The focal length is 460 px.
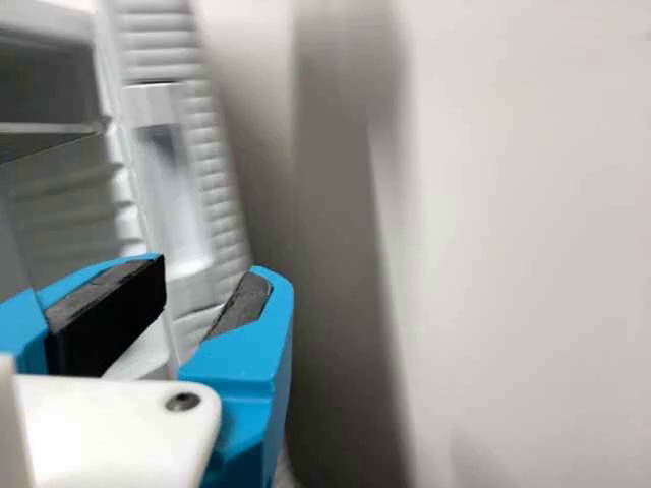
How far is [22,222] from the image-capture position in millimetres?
305

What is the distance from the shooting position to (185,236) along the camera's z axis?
258 millimetres

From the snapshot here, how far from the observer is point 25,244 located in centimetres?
30.8

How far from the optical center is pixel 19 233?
12.03 inches

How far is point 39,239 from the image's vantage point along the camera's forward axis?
1.008 feet
